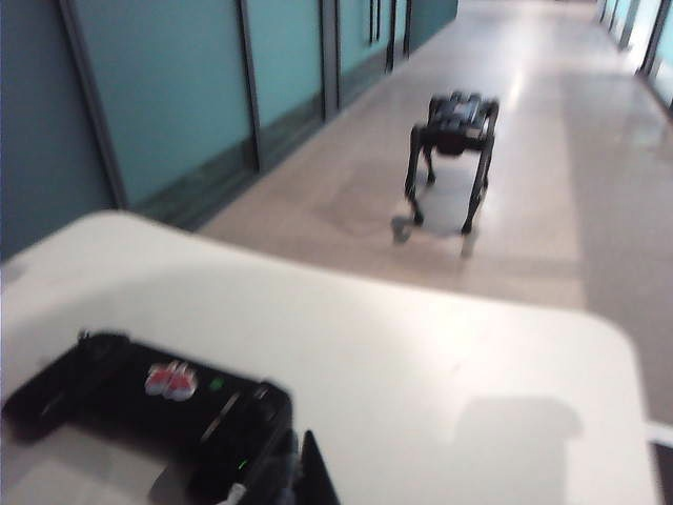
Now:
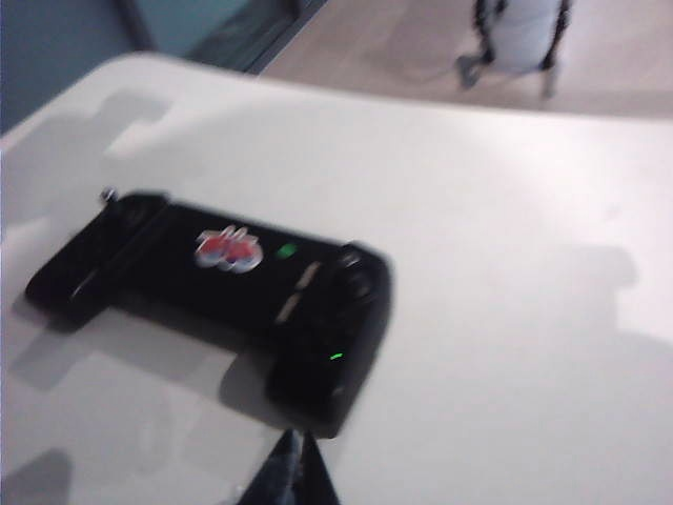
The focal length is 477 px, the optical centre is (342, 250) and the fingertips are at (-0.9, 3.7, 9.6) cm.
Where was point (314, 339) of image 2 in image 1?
[227, 452]
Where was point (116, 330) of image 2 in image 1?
[69, 442]
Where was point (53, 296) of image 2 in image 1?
[24, 412]
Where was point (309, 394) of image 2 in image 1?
[218, 494]
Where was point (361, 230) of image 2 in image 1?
[276, 370]
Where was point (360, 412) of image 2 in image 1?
out of view
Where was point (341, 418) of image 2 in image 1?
out of view
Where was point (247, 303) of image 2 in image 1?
[181, 423]
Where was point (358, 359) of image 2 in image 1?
[259, 466]
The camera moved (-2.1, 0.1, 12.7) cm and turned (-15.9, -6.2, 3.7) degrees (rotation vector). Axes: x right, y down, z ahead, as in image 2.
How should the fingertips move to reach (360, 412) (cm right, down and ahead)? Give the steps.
Same point in image 1: out of view, so can't triangulate
Estimated depth ≈ 25.5 cm
Right of the camera = (x − centre x) × depth / focal length = (360 − 342) × 25.5 / 477 = 1.0 cm
Down from the camera = (y − centre y) × depth / focal length = (412 − 250) × 25.5 / 477 = 8.7 cm
From the fingertips = (right, down, depth) − fingertips = (1.0, 8.7, 25.5) − (-0.9, 3.7, 9.6) = (1.9, 5.0, 15.9) cm
Between the fingers? no
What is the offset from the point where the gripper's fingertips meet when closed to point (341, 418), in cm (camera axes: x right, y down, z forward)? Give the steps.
Same point in image 1: out of view, so can't triangulate
Estimated depth ≈ 23.2 cm
Right of the camera = (x − centre x) × depth / focal length = (341 − 342) × 23.2 / 477 = 0.0 cm
Down from the camera = (y − centre y) × depth / focal length = (418 − 250) × 23.2 / 477 = 8.2 cm
From the fingertips = (right, down, depth) − fingertips = (0.0, 8.2, 23.2) − (-0.9, 3.7, 9.6) = (0.9, 4.5, 13.6) cm
Between the fingers? no
